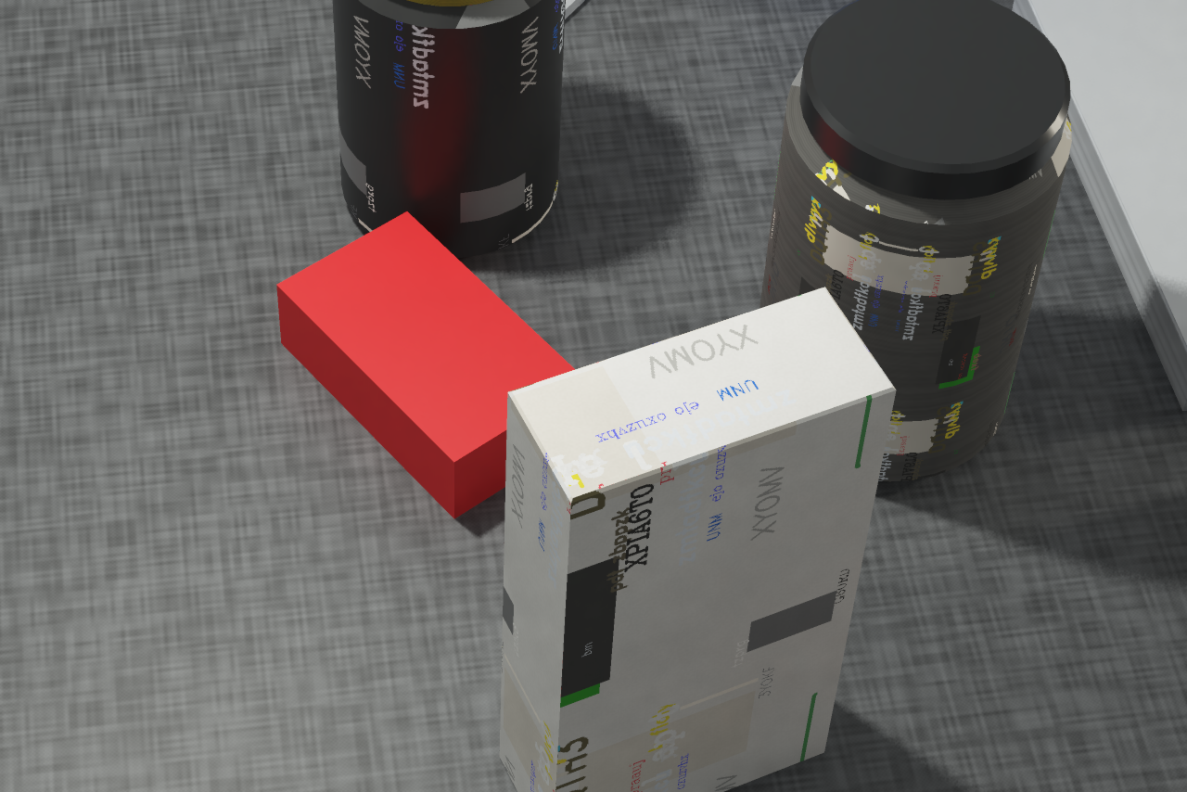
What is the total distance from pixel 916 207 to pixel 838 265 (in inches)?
1.50

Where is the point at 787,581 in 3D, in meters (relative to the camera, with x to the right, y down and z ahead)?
(0.054, 0.051, 0.738)

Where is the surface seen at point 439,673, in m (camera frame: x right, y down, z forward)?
(-0.049, 0.088, 0.839)

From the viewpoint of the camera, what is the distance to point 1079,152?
0.986 metres

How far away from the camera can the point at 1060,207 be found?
3.217 feet

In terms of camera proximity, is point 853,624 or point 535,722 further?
point 853,624

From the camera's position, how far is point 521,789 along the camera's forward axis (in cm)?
80.6

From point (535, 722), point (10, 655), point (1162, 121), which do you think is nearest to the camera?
point (535, 722)

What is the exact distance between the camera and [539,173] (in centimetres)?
93.6

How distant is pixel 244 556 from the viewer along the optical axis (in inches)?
34.07

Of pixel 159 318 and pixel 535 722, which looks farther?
pixel 159 318

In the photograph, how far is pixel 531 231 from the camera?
37.89 inches

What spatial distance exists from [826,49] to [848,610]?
173mm

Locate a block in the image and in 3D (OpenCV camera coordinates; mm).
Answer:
(416, 355), at (-59, -13, 883)

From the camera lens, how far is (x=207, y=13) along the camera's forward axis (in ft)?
3.376

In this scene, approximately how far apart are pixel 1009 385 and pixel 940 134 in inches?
5.11

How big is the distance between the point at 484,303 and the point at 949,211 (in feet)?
0.590

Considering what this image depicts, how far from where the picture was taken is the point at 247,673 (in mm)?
837
